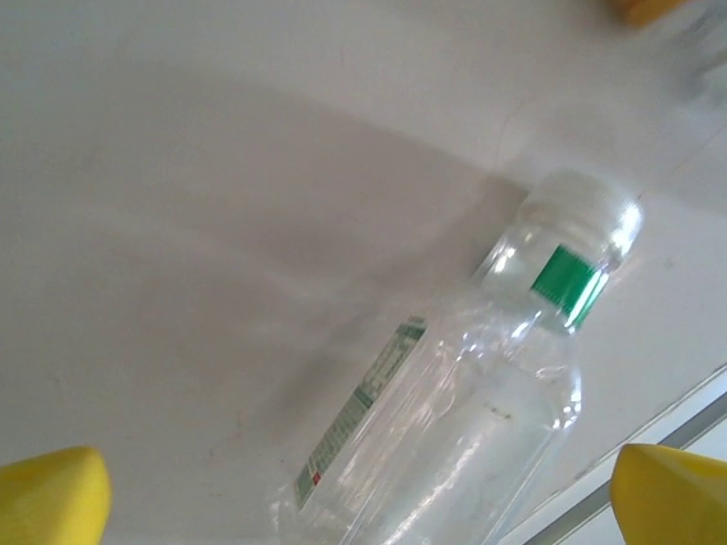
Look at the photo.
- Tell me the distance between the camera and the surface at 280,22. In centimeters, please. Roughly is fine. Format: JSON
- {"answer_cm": 19}
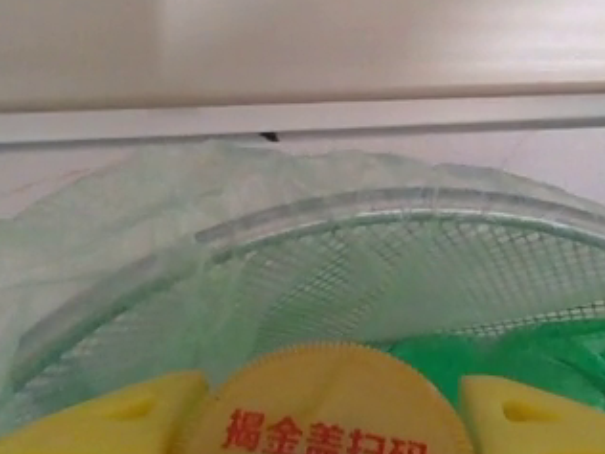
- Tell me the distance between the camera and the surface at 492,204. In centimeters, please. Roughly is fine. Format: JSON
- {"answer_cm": 17}
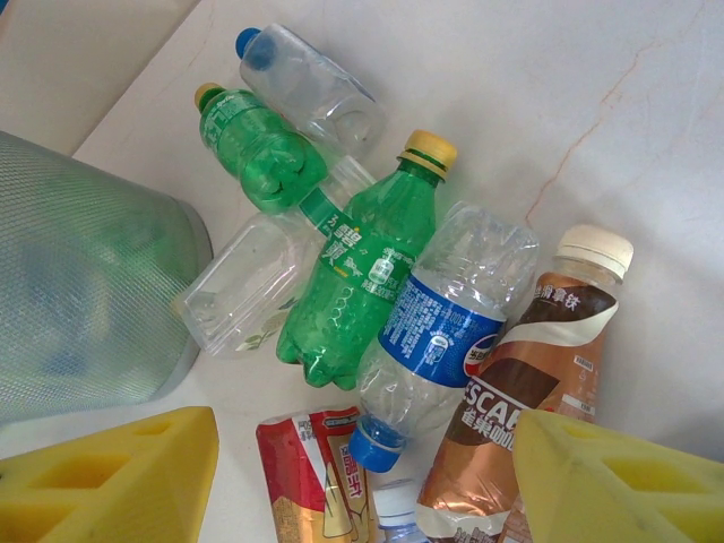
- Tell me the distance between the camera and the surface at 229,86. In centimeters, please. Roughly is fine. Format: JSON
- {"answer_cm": 44}
